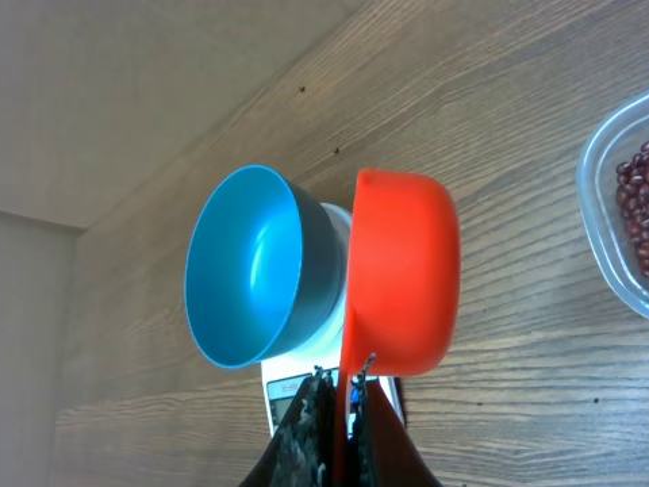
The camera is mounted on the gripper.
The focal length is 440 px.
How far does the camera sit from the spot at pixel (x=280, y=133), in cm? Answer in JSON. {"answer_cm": 53.6}
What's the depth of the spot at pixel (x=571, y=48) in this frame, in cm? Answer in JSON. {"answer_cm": 30.0}
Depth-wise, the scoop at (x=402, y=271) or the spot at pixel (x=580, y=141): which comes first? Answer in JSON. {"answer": "scoop at (x=402, y=271)"}
